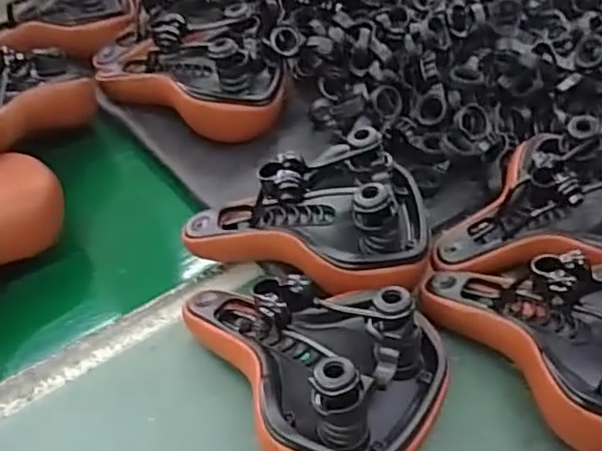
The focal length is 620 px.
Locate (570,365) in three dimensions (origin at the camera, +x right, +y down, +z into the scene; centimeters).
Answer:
(23.5, 12.2, 52.5)

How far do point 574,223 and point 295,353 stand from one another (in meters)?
0.348

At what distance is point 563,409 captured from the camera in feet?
1.654

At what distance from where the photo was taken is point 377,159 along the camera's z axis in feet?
2.129

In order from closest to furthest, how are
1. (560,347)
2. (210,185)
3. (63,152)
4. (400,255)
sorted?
(560,347)
(400,255)
(210,185)
(63,152)

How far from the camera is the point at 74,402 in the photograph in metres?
0.568

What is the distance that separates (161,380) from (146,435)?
62mm

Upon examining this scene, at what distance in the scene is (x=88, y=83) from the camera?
33.15 inches

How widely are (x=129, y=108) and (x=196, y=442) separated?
50.8 cm

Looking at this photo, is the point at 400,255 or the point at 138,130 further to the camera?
the point at 138,130

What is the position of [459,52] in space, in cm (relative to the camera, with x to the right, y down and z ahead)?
(20.6, -22.2, 82.4)

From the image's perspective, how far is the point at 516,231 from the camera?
0.656 m

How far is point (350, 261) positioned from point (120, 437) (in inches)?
10.48

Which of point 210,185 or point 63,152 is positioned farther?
point 63,152

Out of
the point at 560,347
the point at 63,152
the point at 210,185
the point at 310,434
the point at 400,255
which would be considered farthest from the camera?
the point at 63,152

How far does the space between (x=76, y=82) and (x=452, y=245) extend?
1.690 feet

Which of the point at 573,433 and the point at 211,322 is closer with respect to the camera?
the point at 573,433

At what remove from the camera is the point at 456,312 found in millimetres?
587

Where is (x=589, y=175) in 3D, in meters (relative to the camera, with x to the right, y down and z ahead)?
(0.327, -0.056, 0.703)

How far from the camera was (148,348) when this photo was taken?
2.021ft

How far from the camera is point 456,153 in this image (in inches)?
29.11

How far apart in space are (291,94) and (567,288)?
530 mm

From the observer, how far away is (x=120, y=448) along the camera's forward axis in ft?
1.738
